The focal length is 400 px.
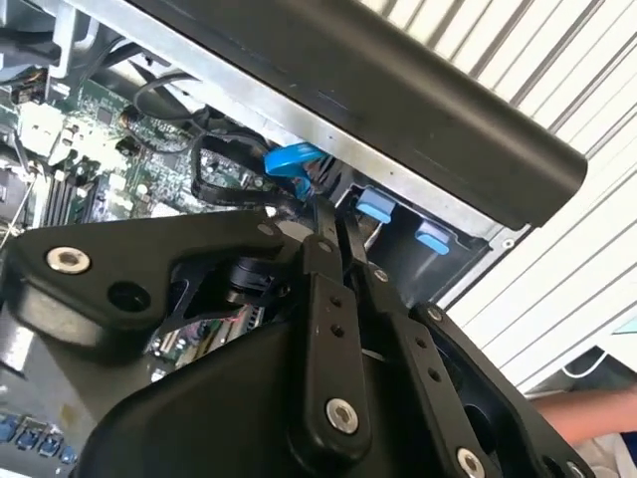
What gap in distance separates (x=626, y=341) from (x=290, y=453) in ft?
2.16

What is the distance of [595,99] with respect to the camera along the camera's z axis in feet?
0.94

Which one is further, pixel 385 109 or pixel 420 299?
pixel 420 299

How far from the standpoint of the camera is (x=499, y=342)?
0.43 m

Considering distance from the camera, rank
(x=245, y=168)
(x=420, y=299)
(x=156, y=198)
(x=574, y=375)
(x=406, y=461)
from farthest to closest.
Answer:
(x=574, y=375), (x=156, y=198), (x=245, y=168), (x=420, y=299), (x=406, y=461)

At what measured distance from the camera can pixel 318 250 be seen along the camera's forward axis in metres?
0.12

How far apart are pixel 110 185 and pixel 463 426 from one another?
0.36 meters

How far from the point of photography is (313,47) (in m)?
0.14

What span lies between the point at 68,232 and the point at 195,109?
259 mm

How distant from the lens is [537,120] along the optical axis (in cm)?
30.1

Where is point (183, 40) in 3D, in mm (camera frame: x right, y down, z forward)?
(-47, -70, 139)

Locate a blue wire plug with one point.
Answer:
(294, 160)

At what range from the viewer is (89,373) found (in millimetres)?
64

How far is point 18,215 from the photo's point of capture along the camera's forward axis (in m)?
0.38

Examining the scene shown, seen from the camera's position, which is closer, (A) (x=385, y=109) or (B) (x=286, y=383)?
(B) (x=286, y=383)

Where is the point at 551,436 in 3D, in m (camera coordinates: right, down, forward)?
(0.052, 0.044, 0.087)

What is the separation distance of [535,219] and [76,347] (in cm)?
16.5

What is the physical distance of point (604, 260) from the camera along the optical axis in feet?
1.19
